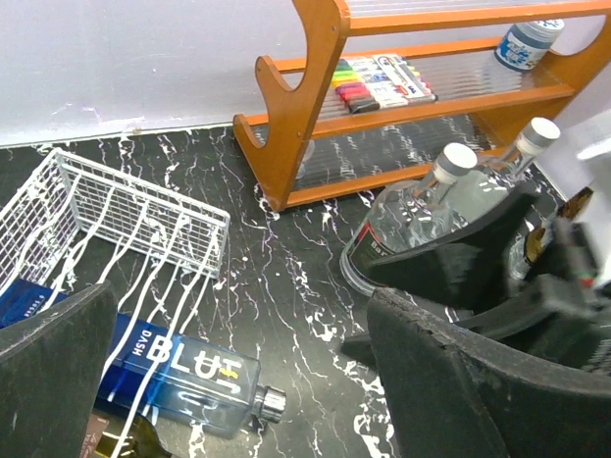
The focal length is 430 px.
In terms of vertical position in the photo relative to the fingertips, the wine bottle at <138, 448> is further down.
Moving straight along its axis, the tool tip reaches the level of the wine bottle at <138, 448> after 18 millimetres.
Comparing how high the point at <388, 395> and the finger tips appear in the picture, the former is lower.
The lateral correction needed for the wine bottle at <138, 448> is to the left.
